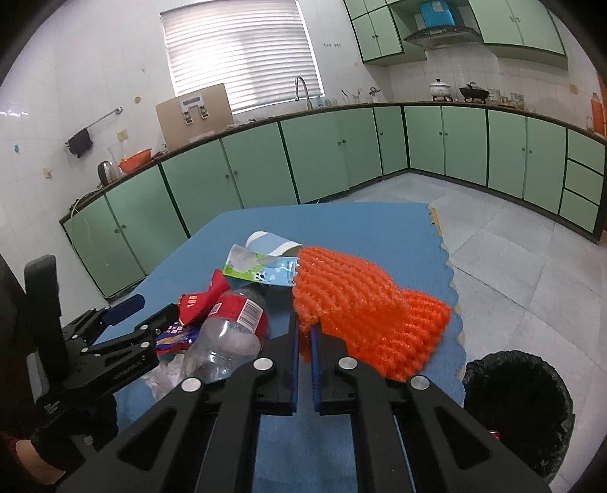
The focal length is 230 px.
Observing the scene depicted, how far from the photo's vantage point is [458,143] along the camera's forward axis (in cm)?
154.3

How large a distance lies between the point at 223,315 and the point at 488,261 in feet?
4.031

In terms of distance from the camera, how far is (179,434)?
0.145ft

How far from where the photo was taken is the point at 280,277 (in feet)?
0.866

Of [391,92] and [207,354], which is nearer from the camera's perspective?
[207,354]

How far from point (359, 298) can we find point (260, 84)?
2.310 meters

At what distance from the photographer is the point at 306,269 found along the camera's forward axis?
170 mm

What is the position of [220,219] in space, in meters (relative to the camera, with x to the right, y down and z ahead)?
(-0.228, -0.108, 0.605)

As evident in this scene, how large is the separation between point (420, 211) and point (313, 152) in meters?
1.484

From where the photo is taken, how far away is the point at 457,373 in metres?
0.150

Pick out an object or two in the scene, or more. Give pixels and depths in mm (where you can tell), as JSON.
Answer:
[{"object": "blue mat", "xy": [342, 223], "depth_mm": 421}, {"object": "black-lined trash bin", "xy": [520, 402]}, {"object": "orange foam net", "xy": [363, 310]}]

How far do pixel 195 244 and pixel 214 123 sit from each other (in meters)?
1.400

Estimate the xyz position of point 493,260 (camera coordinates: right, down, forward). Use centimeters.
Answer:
(96.4, 1.0, 89.8)

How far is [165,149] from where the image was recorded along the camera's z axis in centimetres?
145.9

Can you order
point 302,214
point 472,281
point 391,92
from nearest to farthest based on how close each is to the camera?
point 302,214
point 472,281
point 391,92

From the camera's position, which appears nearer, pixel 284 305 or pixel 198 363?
pixel 198 363

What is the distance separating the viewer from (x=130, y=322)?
12.20 inches

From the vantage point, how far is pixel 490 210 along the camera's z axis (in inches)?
50.16
